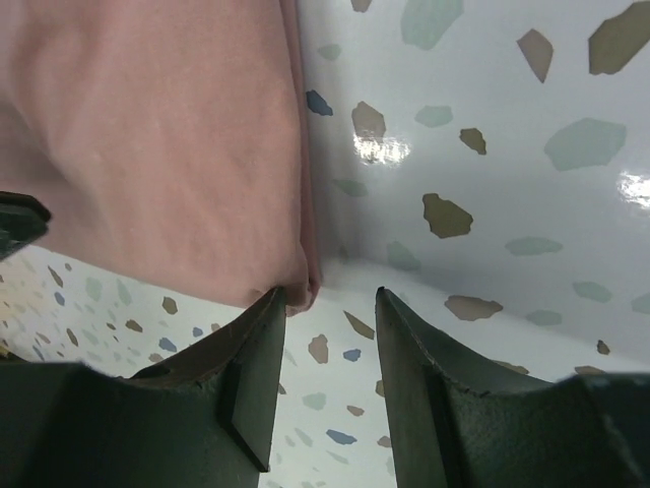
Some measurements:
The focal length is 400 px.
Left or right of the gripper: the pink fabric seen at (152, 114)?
left

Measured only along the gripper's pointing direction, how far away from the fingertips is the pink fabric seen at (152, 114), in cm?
5.6 centimeters

